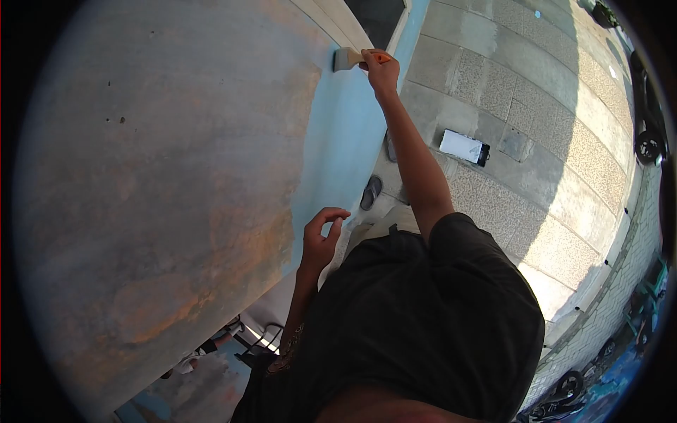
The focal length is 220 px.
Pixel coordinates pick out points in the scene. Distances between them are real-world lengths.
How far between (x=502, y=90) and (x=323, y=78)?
1.27 m

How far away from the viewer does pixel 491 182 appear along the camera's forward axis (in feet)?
3.87

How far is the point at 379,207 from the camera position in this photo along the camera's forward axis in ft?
4.96

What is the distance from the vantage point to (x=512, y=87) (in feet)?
3.05

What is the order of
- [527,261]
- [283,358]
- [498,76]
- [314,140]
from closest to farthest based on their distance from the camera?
[283,358], [314,140], [498,76], [527,261]

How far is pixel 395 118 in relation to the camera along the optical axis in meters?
0.41

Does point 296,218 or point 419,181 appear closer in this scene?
point 419,181

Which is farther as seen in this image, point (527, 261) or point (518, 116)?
point (527, 261)

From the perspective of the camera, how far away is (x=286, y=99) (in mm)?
411

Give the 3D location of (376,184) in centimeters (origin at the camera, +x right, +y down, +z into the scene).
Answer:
(21.8, -16.9, 145.1)

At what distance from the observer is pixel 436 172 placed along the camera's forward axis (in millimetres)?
393

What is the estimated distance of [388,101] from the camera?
0.40 metres

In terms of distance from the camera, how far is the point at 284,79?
37.6cm

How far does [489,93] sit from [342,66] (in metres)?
1.17

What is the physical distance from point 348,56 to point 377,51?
84 millimetres

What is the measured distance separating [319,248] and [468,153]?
1.20 m

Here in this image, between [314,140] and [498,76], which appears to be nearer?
[314,140]

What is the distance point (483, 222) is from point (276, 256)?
4.383 feet

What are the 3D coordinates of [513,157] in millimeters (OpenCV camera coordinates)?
(1110, -343, 1081)

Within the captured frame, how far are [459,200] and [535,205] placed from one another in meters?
0.62

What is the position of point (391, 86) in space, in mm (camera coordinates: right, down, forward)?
(99, -258, 394)

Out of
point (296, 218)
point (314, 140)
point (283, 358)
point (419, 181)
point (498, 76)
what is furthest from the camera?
point (498, 76)

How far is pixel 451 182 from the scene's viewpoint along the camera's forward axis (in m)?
1.28
